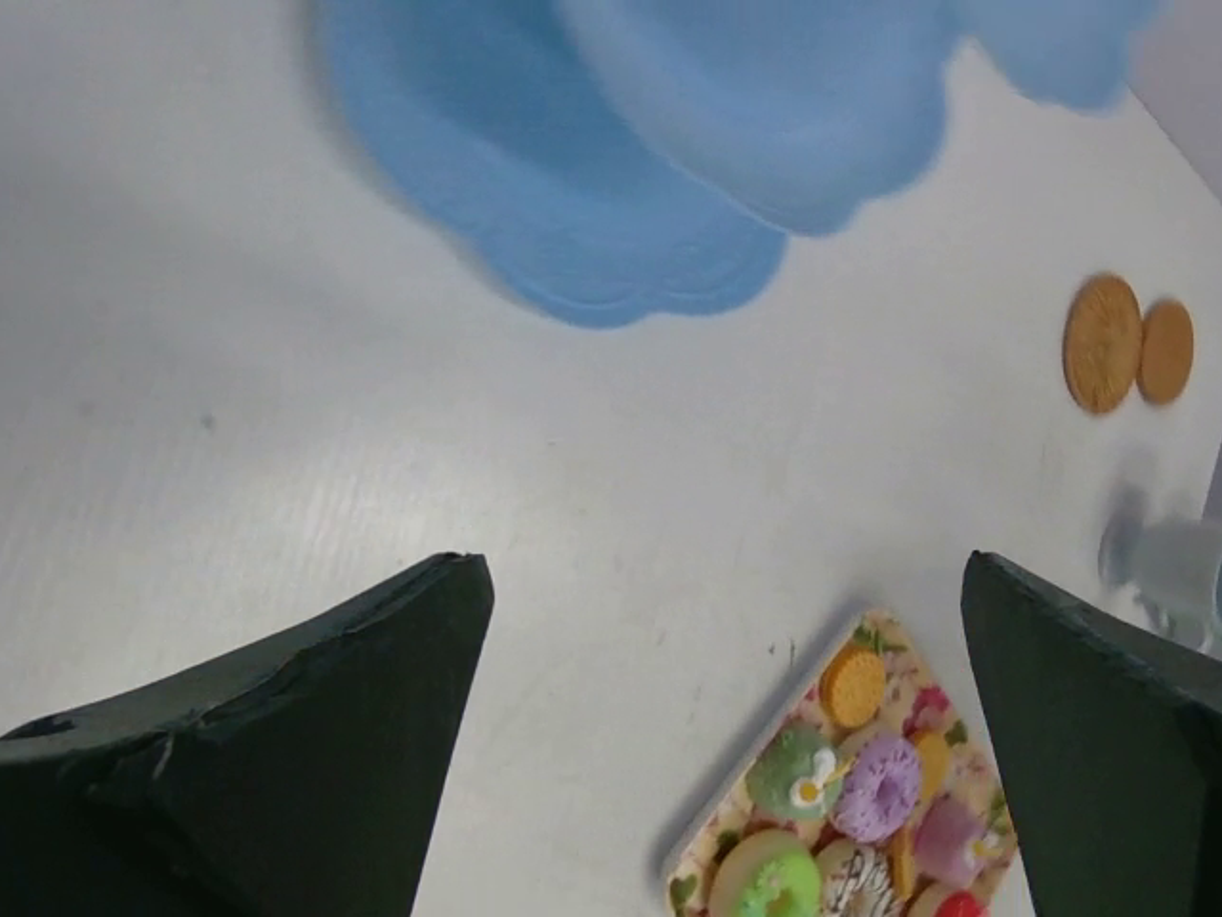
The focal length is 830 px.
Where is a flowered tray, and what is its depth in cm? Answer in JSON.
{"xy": [915, 711], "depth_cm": 56.0}
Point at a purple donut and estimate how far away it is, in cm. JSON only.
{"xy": [875, 803], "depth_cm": 49.7}
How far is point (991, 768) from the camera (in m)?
0.606
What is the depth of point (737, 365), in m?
0.438
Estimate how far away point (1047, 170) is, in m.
0.580
